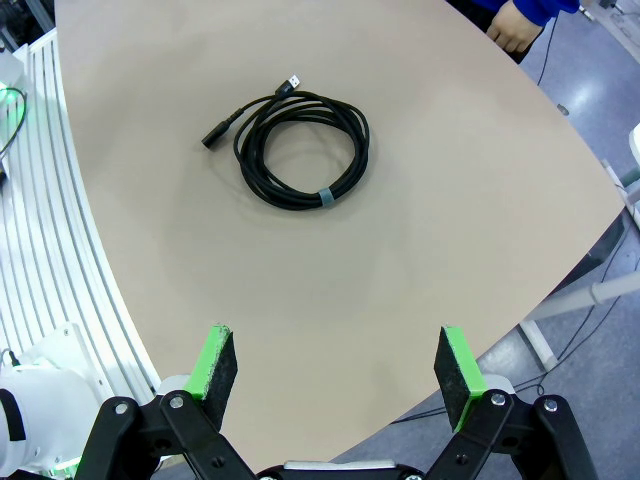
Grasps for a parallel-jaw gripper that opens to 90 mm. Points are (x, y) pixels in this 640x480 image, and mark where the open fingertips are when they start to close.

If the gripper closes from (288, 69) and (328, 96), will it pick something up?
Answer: No

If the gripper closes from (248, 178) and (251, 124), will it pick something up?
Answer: No

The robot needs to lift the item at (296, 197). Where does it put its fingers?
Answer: [[218, 152], [282, 148]]

